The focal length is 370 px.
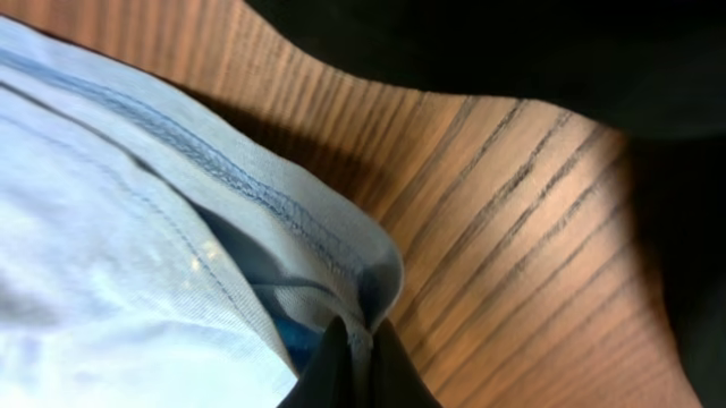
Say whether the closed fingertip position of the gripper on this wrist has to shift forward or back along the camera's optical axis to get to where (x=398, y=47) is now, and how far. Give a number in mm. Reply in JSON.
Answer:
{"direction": "back", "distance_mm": 20}

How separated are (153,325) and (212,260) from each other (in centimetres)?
4.8

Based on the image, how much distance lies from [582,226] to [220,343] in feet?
0.428

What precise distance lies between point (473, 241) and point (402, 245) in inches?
0.83

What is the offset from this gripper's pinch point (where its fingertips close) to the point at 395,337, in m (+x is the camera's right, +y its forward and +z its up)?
(0.008, -0.015, 0.006)

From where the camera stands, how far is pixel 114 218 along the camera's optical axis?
11.6 centimetres

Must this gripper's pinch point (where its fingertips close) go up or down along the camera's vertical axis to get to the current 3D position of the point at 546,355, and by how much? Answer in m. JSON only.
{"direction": "down", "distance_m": 0.019}

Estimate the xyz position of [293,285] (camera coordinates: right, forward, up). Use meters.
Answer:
(-0.020, 0.113, -0.025)

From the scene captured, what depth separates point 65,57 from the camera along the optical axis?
0.309 ft

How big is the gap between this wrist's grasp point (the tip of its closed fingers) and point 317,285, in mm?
22

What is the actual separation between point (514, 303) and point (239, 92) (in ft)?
0.340

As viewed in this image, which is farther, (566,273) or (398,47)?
(566,273)

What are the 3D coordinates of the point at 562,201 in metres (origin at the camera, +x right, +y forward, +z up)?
(0.054, 0.098, 0.000)

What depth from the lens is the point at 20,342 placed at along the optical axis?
6.21 inches

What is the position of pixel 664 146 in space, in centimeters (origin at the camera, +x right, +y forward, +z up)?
(7.3, 8.7, 1.3)

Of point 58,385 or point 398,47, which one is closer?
point 398,47

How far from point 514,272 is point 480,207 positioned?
0.026 meters

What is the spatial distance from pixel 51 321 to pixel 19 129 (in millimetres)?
84

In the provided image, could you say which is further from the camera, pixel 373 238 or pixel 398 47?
pixel 373 238

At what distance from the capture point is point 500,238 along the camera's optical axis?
0.349 ft

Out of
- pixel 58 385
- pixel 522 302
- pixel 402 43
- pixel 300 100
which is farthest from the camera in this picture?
pixel 58 385

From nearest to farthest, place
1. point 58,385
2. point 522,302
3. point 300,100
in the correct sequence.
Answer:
point 300,100
point 522,302
point 58,385

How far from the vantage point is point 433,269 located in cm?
11.5

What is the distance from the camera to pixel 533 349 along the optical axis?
0.127 m

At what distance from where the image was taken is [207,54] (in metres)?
0.091

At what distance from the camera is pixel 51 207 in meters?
0.118

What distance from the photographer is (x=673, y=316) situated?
0.110 meters
